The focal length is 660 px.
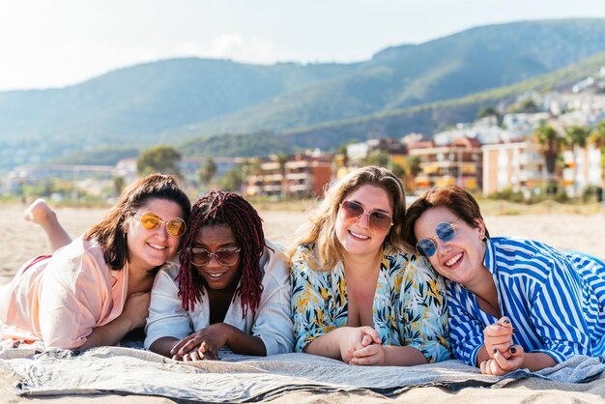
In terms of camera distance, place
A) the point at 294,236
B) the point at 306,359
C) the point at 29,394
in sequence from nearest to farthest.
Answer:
the point at 29,394
the point at 306,359
the point at 294,236

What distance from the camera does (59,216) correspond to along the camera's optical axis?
3712cm

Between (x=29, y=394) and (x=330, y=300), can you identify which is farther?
(x=330, y=300)

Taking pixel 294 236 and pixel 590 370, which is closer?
pixel 590 370

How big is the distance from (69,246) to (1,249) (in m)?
7.41

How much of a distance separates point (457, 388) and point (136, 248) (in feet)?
6.27

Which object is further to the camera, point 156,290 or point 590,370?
point 156,290

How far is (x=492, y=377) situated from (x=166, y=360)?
1.64 metres

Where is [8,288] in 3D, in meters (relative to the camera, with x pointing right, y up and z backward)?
(-1.95, -0.57, -4.39)

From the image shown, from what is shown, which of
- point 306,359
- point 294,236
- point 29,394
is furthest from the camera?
point 294,236

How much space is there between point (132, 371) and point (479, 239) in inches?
76.1

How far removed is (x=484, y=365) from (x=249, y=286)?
52.9 inches

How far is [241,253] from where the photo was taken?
3.79m

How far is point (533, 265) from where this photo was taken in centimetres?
334

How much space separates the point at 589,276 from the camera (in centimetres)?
379

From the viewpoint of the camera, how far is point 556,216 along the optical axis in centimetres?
2803

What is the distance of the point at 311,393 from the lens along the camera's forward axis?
9.69 ft

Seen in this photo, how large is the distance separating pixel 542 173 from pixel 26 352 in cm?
8202

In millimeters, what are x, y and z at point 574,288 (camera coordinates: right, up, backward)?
(1381, -439, -3361)

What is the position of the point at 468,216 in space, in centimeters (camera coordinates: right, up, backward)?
(90, -8, -359)

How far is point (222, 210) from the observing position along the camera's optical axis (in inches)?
147

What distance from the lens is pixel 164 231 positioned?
148 inches

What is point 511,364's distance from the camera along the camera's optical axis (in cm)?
319
